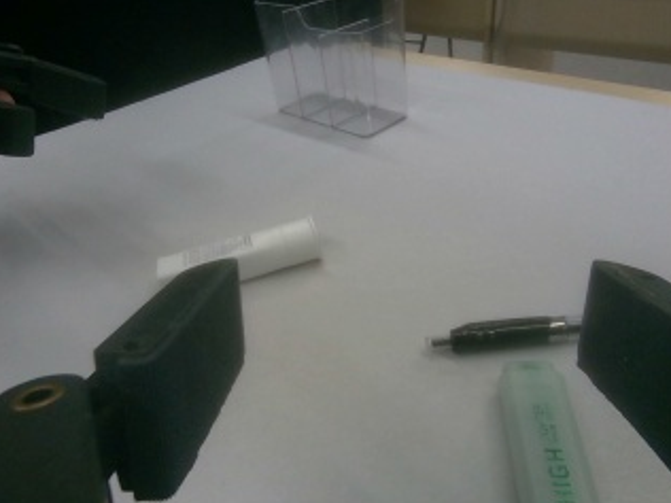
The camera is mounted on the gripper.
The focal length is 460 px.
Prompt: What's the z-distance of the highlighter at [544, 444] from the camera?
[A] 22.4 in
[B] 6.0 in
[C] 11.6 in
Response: [B] 6.0 in

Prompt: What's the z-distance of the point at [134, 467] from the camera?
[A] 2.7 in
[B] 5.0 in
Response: [A] 2.7 in

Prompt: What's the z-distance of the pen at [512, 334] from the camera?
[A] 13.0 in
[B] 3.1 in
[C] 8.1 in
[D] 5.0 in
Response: [C] 8.1 in

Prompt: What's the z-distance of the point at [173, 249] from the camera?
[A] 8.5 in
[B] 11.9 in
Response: [B] 11.9 in

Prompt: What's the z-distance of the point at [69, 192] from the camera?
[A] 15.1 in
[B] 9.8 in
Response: [A] 15.1 in

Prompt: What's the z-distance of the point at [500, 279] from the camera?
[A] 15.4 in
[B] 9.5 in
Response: [B] 9.5 in

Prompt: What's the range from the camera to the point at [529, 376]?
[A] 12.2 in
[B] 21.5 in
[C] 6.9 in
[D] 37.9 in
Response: [C] 6.9 in

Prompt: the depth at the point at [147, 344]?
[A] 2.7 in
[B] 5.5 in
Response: [A] 2.7 in

